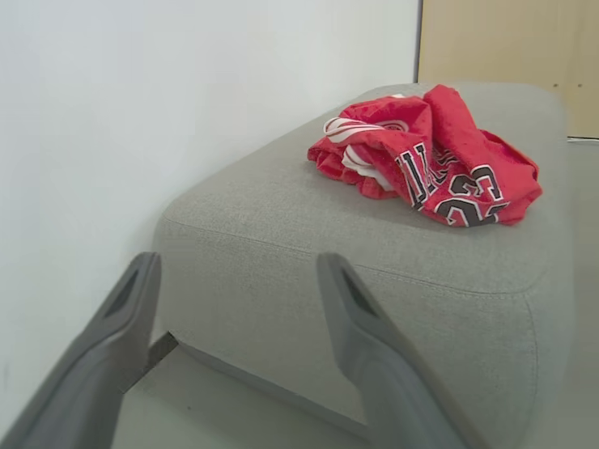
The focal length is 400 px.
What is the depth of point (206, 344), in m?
0.597
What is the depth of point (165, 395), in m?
0.673
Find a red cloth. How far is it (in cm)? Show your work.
Position in the image: (403, 147)
Endpoints: (337, 117), (541, 188)
Size in pixels = √((541 − 337)² + (188 − 117)²) = 216 px
Physical size ≈ 24.2 cm
Distance from the camera = focal length × physical size / size in pixels = 400 × 24.2 / 216 = 44.8 cm
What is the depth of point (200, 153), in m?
0.741
